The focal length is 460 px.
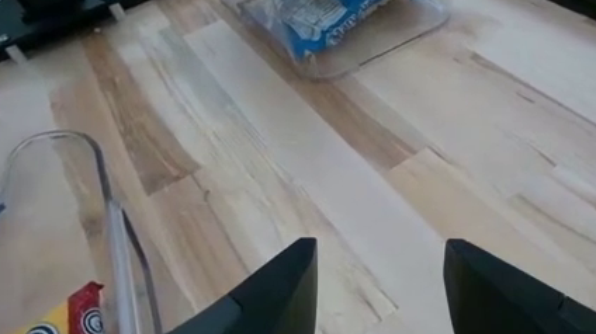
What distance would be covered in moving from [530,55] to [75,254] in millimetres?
338

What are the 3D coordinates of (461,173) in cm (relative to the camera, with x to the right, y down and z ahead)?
(9.8, 0.4, 26.6)

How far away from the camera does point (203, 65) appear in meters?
0.41

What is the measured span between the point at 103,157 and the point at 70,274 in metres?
0.10

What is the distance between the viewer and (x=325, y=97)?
341 millimetres

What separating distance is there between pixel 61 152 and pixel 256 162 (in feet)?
0.52

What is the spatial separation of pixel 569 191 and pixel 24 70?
1.554ft

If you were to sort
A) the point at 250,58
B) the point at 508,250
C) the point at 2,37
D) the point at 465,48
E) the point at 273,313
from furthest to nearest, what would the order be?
the point at 2,37 → the point at 250,58 → the point at 465,48 → the point at 508,250 → the point at 273,313

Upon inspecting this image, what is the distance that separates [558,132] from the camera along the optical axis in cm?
27.1

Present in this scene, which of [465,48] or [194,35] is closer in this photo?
[465,48]

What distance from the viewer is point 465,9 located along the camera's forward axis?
0.39 meters

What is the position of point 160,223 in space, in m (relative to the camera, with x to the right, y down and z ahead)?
(-0.083, 0.035, 0.288)

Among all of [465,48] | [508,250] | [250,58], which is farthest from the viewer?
[250,58]

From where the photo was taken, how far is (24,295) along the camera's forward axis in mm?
272

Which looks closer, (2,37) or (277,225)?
(277,225)

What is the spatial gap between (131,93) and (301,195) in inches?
7.81

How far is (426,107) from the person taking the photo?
12.29 inches

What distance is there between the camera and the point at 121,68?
0.43m

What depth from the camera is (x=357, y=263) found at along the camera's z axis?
239mm

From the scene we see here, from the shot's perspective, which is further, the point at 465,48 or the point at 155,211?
the point at 465,48

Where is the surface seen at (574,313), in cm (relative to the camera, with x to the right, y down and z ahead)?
(4.1, 2.2, 6.4)

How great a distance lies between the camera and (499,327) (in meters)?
0.07

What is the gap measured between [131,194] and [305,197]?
0.12 meters
